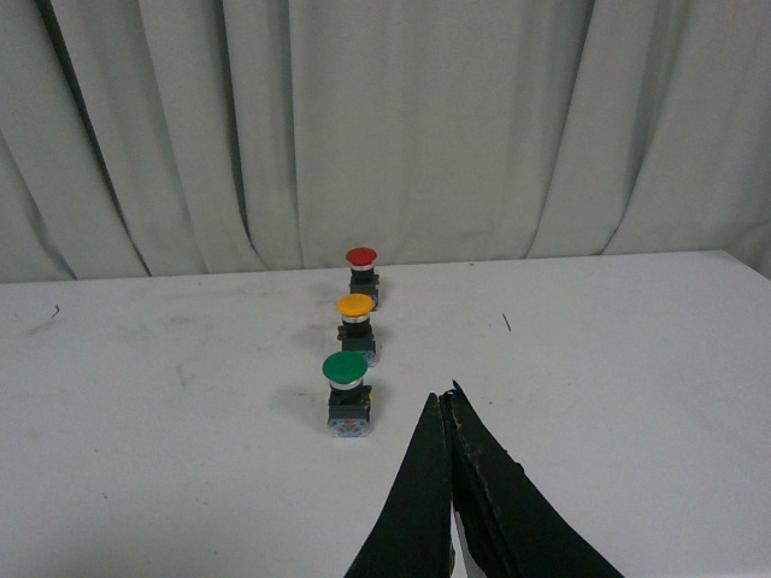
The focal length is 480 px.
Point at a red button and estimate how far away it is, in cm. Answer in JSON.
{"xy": [363, 255], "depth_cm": 58.1}
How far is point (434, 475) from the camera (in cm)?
7.4
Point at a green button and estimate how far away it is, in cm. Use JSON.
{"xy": [343, 366], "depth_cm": 40.4}
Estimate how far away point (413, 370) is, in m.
0.510
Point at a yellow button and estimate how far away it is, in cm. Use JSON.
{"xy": [357, 304], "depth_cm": 48.7}
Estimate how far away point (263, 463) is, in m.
0.411
